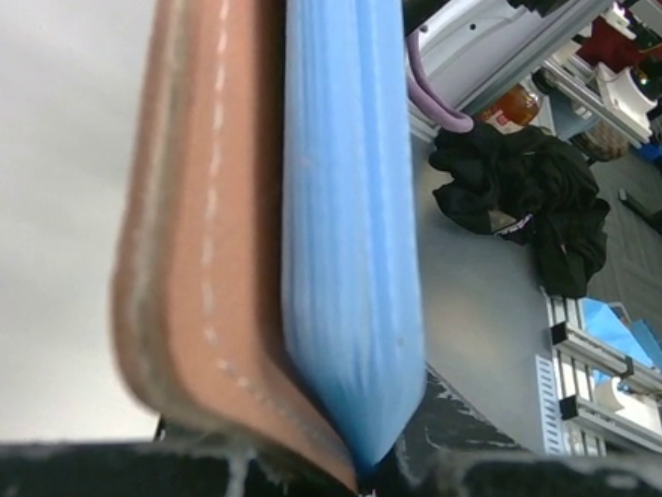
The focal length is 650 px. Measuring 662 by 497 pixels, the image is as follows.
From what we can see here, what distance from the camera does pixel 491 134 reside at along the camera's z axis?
93.4 centimetres

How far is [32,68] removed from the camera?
0.62m

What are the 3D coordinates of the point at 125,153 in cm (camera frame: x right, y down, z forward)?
(-19.9, -9.2, 63.9)

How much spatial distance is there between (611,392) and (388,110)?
94.7 cm

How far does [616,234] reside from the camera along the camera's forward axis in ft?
10.87

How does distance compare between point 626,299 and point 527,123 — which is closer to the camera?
point 527,123

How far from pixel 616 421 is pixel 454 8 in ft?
2.19

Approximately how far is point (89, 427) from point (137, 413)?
0.127 feet

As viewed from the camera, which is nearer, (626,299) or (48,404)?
(48,404)

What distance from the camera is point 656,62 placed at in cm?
140.6

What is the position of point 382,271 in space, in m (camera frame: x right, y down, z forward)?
(0.006, 0.002, 0.070)

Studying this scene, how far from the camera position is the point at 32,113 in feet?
1.97

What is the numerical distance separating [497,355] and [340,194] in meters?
0.79

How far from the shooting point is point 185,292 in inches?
2.33

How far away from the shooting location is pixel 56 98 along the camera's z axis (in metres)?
0.62

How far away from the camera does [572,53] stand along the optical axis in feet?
4.70

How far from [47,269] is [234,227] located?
523mm

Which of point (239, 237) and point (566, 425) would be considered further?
point (566, 425)

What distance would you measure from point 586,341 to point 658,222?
3.19 m

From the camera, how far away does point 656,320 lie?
3098mm

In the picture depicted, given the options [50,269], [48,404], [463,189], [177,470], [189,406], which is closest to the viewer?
[177,470]

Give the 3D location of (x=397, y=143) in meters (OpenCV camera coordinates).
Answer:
(0.008, -0.012, 0.075)

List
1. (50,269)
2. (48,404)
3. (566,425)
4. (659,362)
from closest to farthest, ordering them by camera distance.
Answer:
(48,404) → (50,269) → (566,425) → (659,362)
